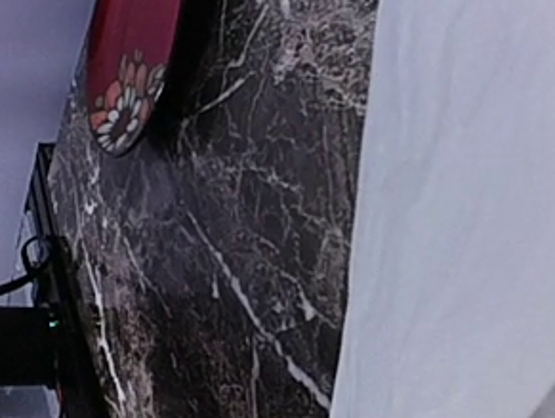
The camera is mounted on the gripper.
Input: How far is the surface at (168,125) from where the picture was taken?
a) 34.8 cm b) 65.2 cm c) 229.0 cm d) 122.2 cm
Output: a) 34.8 cm
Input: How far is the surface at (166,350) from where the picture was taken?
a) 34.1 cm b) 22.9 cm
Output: a) 34.1 cm
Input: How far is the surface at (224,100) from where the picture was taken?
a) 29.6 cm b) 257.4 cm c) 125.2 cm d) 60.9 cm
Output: a) 29.6 cm
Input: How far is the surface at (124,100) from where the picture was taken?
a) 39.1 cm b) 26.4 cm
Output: a) 39.1 cm
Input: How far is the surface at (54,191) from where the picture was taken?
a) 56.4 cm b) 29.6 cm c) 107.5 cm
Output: a) 56.4 cm
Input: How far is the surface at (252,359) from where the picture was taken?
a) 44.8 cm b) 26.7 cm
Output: b) 26.7 cm
